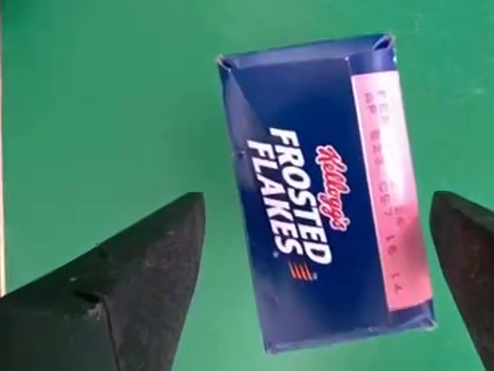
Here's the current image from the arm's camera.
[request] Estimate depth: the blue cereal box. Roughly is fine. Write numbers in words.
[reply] ninety-two millimetres
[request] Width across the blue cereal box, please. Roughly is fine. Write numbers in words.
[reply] thirty-seven millimetres
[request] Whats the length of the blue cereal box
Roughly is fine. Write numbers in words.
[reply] sixty-four millimetres
